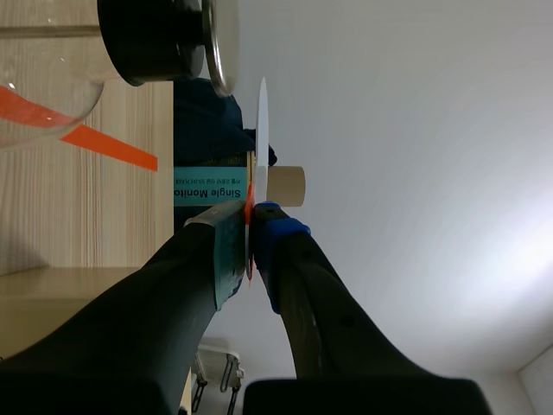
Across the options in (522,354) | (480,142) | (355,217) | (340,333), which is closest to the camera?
(340,333)

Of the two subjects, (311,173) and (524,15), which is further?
(311,173)

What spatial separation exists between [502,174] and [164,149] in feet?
3.668

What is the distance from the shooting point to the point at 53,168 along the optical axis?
0.249 metres

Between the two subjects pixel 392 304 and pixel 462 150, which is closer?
pixel 462 150

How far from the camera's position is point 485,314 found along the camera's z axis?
5.566ft

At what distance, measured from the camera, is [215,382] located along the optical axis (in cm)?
231.0

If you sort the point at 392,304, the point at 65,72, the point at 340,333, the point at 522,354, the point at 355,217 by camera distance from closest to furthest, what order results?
the point at 340,333 → the point at 65,72 → the point at 355,217 → the point at 392,304 → the point at 522,354

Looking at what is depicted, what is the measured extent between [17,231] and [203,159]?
36.3cm

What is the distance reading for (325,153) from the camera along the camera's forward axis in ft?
3.643

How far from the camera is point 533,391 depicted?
2.037 meters

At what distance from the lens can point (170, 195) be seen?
492 mm

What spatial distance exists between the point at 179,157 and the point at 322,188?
71.6 centimetres

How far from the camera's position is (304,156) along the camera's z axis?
1.118m

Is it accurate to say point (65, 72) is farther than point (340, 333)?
Yes

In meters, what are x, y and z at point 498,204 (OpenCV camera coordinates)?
(0.778, -0.004, 1.205)

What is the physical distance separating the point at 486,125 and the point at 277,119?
0.642 metres

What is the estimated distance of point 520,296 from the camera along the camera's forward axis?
1.573 meters

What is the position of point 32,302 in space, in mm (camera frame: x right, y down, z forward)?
(-111, 43, 149)

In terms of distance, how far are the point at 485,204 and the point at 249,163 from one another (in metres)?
1.008

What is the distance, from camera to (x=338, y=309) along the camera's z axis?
0.232 ft

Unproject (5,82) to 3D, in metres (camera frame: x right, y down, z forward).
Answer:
(-0.094, -0.042, 0.113)

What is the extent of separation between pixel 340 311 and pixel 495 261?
1621 mm
